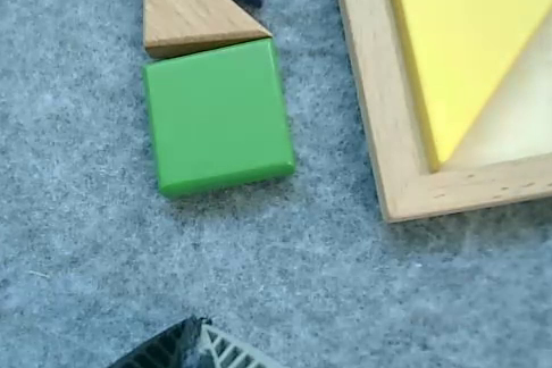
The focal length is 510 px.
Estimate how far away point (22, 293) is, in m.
0.140
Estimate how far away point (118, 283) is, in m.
0.137
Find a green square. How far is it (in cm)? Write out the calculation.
Pixel: (220, 132)
Edges: (206, 52), (228, 185)
Size in pixels = sqrt((228 - 206)**2 + (185 - 52)**2) = 135 px
Actual size ~ 3.5 cm
Depth = focal length * actual size / size in pixels = 510 * 3.5 / 135 = 13.2 cm
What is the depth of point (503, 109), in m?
0.126
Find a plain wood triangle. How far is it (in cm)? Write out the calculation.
Pixel: (190, 17)
Edges: (144, 18), (251, 18)
Size in pixels = 251 - 144 = 107 px
Actual size ~ 2.8 cm
Depth = focal length * actual size / size in pixels = 510 * 2.8 / 107 = 13.3 cm
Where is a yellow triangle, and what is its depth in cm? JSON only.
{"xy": [466, 28], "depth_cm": 12.1}
